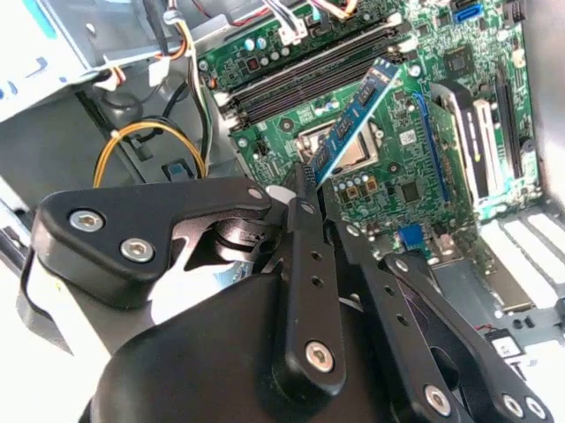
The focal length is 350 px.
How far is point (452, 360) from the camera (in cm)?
9.6
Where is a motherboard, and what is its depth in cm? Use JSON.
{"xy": [442, 160], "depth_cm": 28.8}
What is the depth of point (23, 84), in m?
0.16
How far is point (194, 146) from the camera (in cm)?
32.7
